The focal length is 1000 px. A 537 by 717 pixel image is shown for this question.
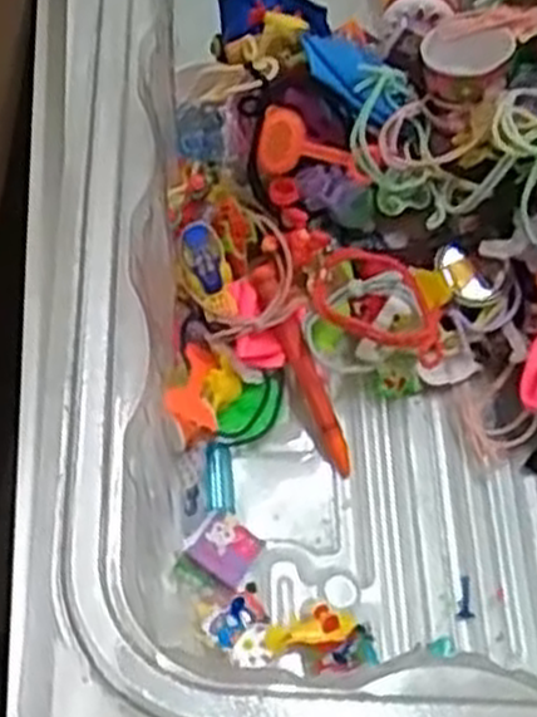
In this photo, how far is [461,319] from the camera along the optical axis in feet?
1.362

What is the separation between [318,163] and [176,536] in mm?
158

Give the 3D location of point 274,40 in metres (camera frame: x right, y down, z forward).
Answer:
(0.002, -0.131, 0.413)

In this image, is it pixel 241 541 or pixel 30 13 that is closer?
pixel 241 541

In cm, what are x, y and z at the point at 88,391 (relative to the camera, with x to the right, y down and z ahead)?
(-4.8, 0.9, 26.4)

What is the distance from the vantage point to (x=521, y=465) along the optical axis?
1.358ft

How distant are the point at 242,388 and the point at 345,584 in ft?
0.285

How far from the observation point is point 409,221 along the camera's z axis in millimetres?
418

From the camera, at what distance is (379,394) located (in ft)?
1.368

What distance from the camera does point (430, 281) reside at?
1.357 ft

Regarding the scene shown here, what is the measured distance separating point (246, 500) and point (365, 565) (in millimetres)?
51

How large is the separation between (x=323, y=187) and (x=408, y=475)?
12.0 centimetres

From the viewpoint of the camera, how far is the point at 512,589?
389mm

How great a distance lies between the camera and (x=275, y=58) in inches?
15.93

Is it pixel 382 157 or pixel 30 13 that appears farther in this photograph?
pixel 30 13

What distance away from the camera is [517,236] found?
402 mm

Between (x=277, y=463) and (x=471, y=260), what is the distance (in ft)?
0.374

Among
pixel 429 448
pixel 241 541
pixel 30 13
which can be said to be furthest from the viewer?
pixel 30 13

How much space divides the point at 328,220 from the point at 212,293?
0.060 metres

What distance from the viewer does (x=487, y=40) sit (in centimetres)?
39.6

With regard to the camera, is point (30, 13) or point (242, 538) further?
point (30, 13)

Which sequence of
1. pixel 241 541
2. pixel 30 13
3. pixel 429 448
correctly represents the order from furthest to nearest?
pixel 30 13 > pixel 429 448 > pixel 241 541

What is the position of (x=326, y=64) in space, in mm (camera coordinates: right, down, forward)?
(23, -115, 394)
